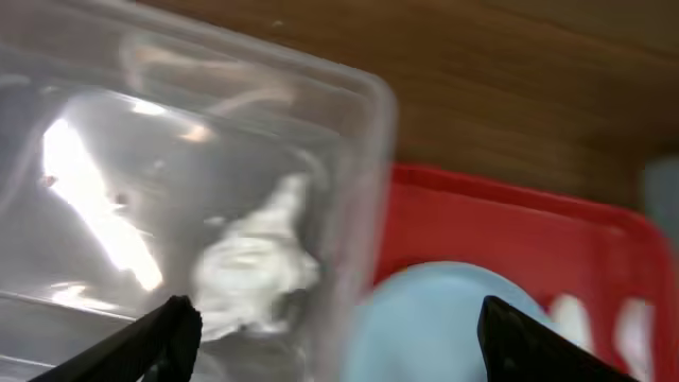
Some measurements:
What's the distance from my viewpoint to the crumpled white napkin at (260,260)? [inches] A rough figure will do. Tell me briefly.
Approximately 8 inches.

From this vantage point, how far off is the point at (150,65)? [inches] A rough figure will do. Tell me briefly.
Around 9 inches.

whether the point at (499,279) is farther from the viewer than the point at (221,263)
Yes

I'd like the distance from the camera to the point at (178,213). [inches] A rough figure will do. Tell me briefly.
Depth: 10 inches.

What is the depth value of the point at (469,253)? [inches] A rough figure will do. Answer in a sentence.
I'd estimate 11 inches.

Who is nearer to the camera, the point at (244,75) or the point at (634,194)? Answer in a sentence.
The nearer one is the point at (244,75).

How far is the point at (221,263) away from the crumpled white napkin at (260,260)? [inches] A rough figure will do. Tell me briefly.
approx 1 inch

